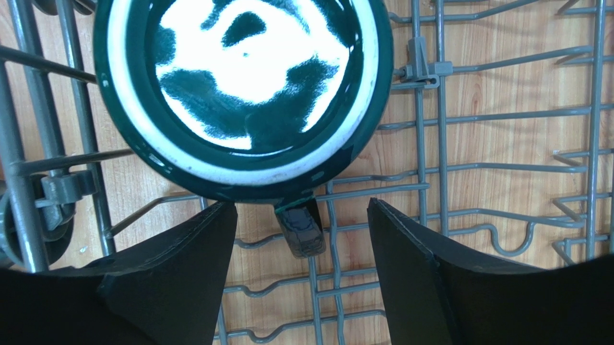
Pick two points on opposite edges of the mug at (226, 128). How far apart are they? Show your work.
Real size ≈ 7.0 cm
Edges: (118, 128), (375, 128)
Size in pixels = 375 − 118 = 257 px
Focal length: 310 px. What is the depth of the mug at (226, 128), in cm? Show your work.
Depth = focal length × real size ÷ size in pixels = 310 × 7.0 ÷ 257 = 8.4 cm
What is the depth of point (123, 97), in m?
0.08
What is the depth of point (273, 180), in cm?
8.4
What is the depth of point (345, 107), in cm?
8.4
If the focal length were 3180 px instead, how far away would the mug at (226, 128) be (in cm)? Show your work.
Depth = focal length × real size ÷ size in pixels = 3180 × 7.0 ÷ 257 = 86.6 cm
